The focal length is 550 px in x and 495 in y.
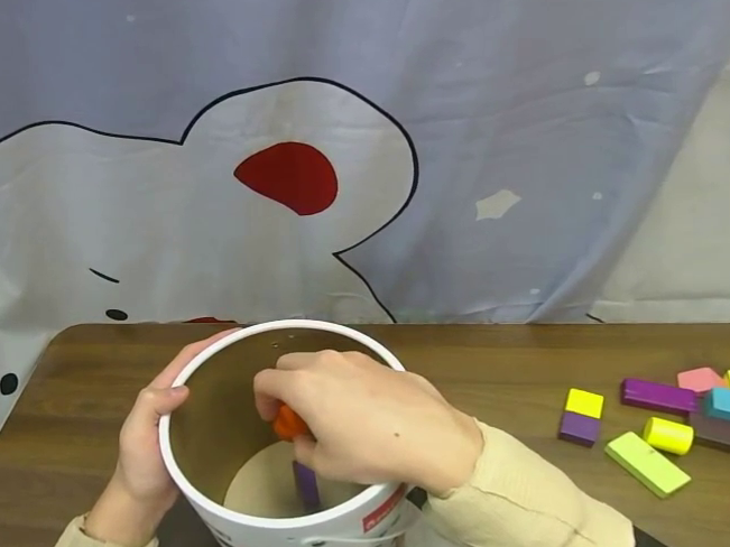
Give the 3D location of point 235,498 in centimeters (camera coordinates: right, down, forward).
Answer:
(-12.9, 25.3, 53.0)

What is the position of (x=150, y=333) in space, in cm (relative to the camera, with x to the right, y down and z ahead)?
(-29.2, 9.0, 71.5)

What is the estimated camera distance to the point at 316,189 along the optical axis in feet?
1.804

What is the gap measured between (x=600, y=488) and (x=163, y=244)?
515 mm

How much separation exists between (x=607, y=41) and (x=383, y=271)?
0.972 feet

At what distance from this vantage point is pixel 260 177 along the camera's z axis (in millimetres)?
538

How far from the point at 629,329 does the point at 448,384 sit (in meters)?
0.233

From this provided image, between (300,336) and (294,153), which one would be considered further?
(294,153)

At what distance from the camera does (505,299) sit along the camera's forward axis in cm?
68.4

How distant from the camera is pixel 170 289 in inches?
26.29

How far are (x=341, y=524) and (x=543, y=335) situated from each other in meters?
0.448

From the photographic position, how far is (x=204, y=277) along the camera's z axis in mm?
652

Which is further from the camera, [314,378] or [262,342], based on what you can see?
[262,342]

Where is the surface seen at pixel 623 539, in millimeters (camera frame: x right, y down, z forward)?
(129, 151, 305)

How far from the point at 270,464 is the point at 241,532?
209mm

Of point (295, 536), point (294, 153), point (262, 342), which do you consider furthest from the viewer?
point (294, 153)

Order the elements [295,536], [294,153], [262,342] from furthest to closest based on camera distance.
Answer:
[294,153]
[262,342]
[295,536]

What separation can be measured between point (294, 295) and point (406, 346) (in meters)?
0.152

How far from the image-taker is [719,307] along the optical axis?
2.276 ft

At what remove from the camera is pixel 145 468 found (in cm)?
35.1

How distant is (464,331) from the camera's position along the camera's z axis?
2.319ft

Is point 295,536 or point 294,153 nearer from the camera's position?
point 295,536

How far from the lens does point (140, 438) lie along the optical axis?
0.347 m
